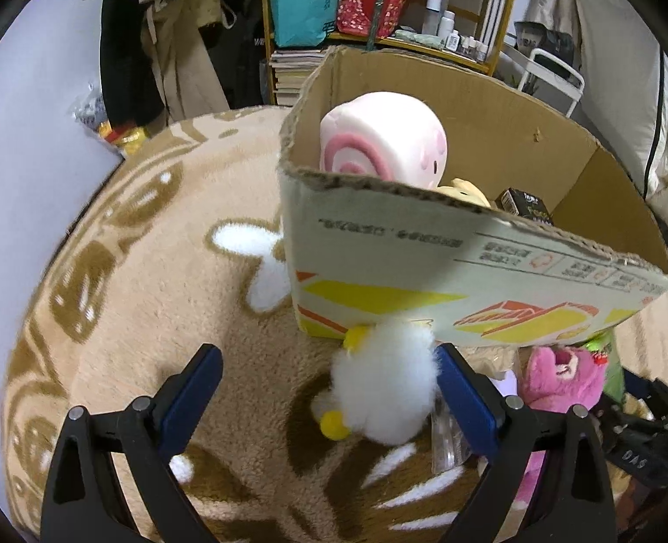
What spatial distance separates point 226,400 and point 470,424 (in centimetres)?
11.8

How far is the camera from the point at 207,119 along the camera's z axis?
0.294 m

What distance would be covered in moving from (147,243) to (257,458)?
0.173 m

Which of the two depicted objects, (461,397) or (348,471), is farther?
(348,471)

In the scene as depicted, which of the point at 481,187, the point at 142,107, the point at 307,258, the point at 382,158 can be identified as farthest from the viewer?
the point at 142,107

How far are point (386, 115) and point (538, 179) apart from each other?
0.180 meters

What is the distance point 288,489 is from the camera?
10.4 centimetres

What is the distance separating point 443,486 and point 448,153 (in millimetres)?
228

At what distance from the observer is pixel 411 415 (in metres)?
0.095

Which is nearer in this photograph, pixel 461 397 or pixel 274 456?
pixel 461 397

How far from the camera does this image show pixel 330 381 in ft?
0.440

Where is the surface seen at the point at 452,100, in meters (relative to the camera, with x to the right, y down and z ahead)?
(0.082, -0.116, 0.142)

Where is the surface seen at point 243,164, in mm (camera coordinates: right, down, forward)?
(-80, -95, 217)

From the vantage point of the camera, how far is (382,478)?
0.368 feet

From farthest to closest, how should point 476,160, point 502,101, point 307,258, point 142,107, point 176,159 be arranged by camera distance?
point 142,107 → point 176,159 → point 476,160 → point 502,101 → point 307,258

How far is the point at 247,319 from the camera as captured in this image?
0.148 m

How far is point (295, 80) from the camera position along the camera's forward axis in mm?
674

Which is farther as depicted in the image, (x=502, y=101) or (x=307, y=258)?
(x=502, y=101)

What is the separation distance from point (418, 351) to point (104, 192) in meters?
0.384

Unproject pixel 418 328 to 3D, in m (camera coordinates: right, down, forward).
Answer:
(0.036, 0.024, 0.109)

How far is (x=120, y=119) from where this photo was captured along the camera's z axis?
1.699 ft

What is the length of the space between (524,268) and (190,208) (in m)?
0.219

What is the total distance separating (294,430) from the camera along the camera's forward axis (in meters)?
0.120
